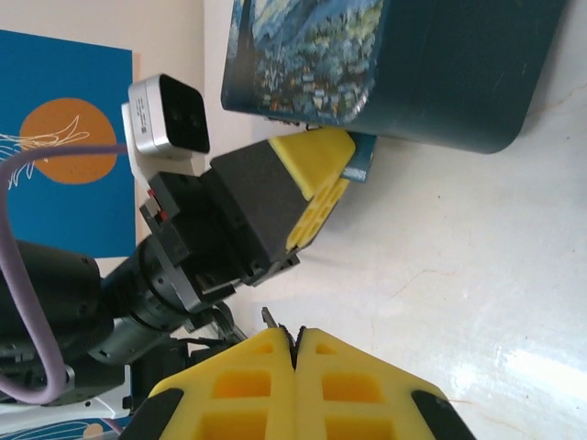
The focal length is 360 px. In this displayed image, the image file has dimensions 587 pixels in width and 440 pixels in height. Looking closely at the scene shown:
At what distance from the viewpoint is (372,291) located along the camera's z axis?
237mm

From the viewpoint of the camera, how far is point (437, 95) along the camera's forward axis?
0.108 meters

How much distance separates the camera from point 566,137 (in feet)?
0.429

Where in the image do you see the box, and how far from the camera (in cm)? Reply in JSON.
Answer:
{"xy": [440, 74], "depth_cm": 10.6}

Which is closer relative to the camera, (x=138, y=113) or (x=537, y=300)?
(x=537, y=300)

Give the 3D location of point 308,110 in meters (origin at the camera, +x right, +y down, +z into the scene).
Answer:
(0.006, -0.040, 0.130)

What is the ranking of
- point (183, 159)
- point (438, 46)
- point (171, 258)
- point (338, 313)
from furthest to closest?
point (338, 313), point (183, 159), point (171, 258), point (438, 46)

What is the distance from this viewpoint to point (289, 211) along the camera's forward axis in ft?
0.556

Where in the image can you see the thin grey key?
(269, 318)

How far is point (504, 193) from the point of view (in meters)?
0.152

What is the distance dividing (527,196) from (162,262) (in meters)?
0.160

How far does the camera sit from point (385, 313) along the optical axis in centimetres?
22.6

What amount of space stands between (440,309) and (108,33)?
2.616 feet

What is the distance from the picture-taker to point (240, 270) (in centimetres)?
18.3

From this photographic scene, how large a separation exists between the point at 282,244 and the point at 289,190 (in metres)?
0.026

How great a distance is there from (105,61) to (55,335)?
0.691 meters

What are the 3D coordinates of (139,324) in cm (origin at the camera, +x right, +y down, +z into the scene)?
(-9.0, 6.2, 21.1)

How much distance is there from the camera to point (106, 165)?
710mm

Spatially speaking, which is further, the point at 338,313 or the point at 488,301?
the point at 338,313
